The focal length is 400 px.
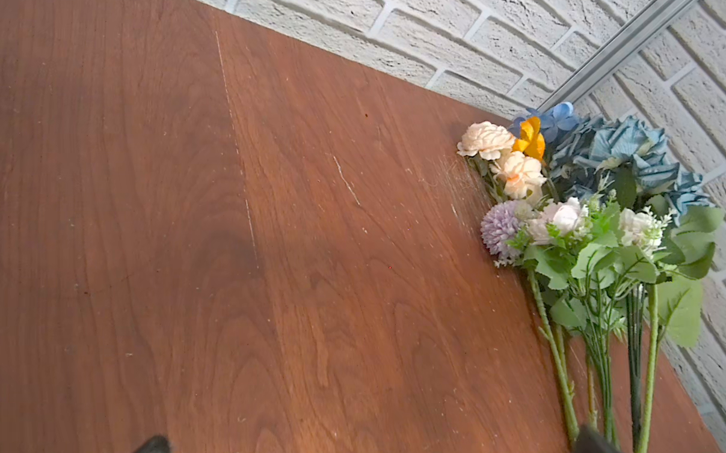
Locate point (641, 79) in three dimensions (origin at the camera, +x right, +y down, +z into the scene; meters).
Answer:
(0.453, -0.224, 0.639)

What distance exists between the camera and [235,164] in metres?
0.312

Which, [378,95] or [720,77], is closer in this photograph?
[378,95]

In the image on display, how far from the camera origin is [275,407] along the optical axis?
0.237 meters

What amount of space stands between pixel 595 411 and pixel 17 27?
21.11 inches

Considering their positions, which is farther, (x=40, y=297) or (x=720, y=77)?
(x=720, y=77)

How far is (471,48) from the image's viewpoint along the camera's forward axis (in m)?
0.576

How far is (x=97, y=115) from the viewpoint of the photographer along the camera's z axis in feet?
0.883

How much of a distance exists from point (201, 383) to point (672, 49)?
2.494 feet

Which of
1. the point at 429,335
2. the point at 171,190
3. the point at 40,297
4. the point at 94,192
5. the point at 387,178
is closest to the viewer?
the point at 40,297

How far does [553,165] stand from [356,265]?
33.0cm

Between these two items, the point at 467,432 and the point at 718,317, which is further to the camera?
the point at 718,317

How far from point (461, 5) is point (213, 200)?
0.406 meters

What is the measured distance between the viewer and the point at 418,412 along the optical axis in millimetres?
288

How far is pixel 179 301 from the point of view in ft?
0.780

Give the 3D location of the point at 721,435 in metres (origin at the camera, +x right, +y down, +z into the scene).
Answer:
(0.505, 0.275, 0.558)

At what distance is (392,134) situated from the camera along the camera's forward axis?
45.6 centimetres

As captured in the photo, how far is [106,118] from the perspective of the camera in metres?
0.273

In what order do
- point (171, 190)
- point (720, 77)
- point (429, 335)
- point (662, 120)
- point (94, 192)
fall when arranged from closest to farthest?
point (94, 192) → point (171, 190) → point (429, 335) → point (720, 77) → point (662, 120)

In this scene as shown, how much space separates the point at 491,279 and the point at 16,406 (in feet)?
1.218

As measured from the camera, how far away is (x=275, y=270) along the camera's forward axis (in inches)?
11.18

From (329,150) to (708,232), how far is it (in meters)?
0.434

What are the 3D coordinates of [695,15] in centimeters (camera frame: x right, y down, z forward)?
(49.5, -29.4, 58.0)
